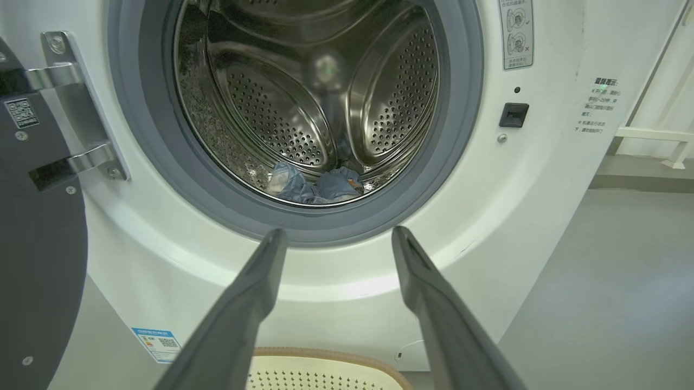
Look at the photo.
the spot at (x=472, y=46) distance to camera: 20.9cm
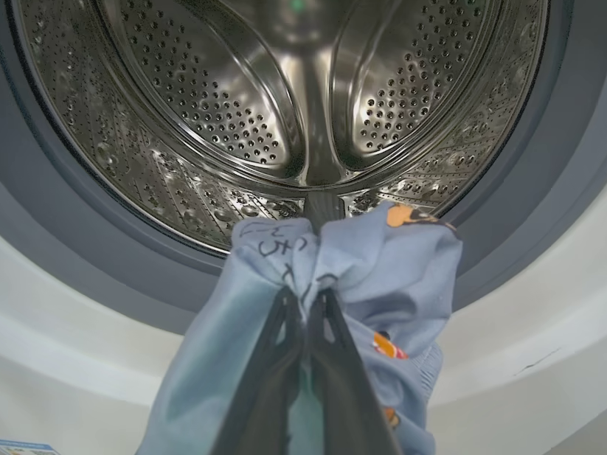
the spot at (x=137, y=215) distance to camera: 27.0cm
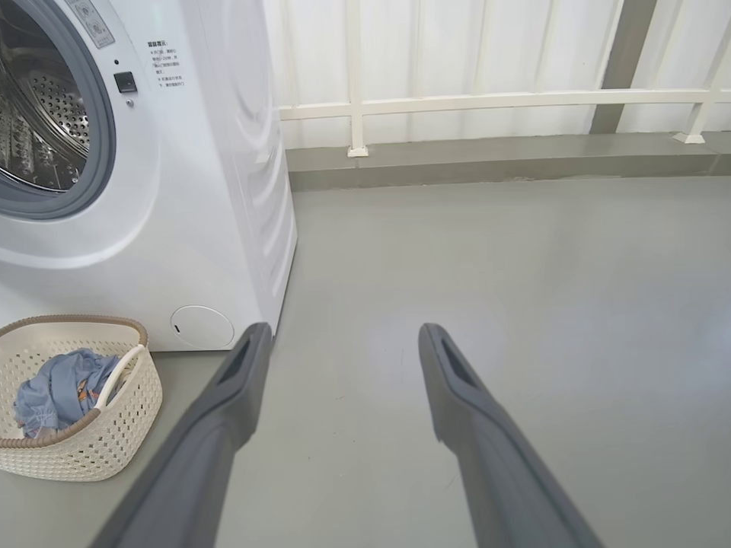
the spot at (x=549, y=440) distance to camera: 53.3cm
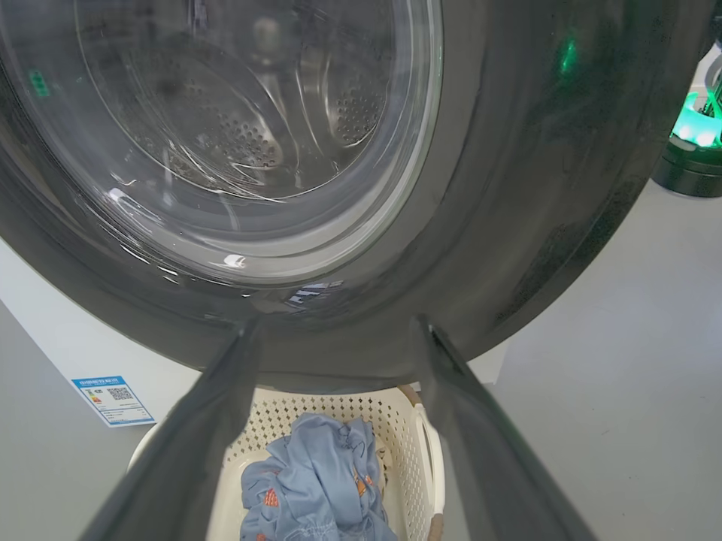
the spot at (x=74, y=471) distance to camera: 48.1cm
